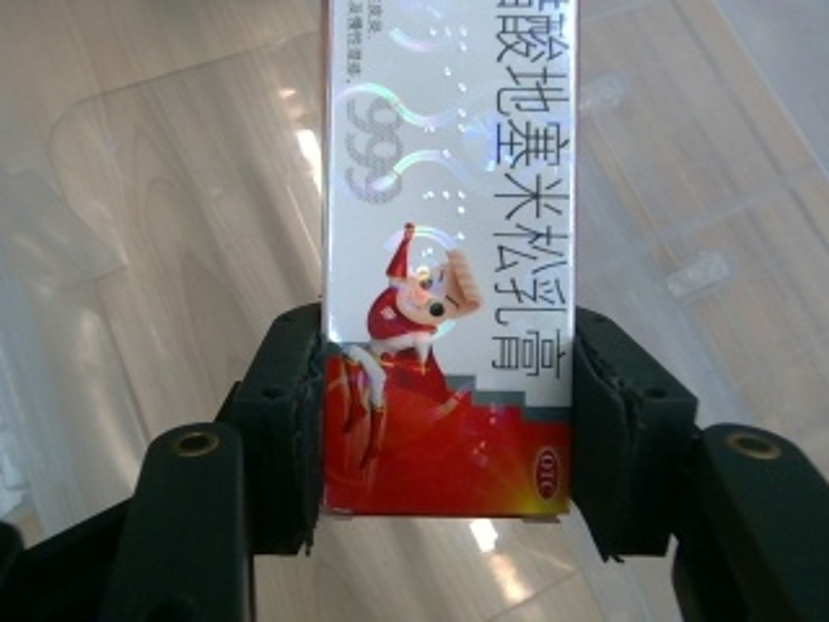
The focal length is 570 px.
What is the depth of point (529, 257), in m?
0.090
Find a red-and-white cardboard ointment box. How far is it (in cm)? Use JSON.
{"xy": [452, 71], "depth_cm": 9.1}
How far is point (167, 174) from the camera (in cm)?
28.0
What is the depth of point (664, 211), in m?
0.308
